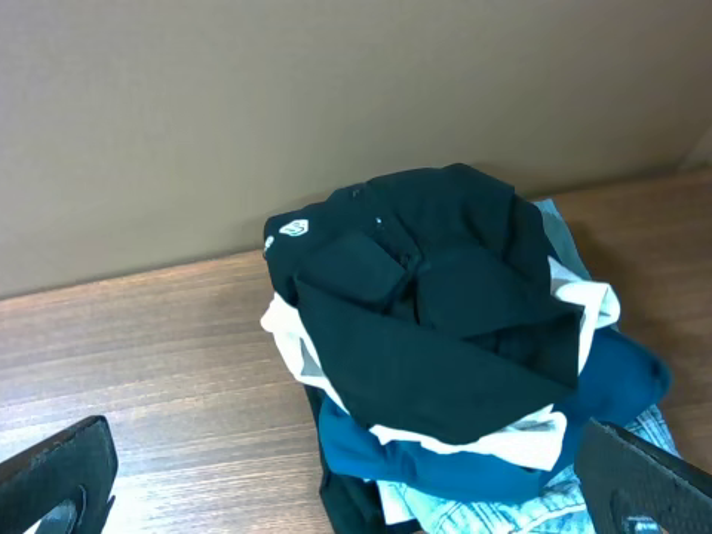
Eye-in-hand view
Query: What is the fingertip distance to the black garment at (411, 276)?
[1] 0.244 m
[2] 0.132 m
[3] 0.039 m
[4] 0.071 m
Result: 1
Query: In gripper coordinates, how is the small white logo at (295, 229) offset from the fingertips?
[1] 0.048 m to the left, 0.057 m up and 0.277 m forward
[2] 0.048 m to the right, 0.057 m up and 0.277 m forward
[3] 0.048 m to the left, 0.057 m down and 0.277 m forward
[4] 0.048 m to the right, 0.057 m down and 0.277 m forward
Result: 3
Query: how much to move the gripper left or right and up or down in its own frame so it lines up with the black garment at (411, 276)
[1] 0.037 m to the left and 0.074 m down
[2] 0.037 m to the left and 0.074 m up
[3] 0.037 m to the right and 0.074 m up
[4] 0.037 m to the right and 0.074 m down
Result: 4
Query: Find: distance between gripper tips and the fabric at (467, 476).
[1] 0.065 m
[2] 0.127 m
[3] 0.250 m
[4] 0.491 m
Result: 3
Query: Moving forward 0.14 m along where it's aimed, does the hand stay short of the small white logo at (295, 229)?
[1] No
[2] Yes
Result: 2
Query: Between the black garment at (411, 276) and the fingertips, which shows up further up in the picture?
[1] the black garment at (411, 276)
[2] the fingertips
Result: 1
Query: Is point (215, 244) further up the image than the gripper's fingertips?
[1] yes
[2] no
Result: 1
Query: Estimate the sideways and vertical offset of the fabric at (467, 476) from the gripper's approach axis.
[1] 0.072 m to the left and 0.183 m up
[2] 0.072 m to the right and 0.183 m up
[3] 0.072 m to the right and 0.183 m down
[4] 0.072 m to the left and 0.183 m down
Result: 3
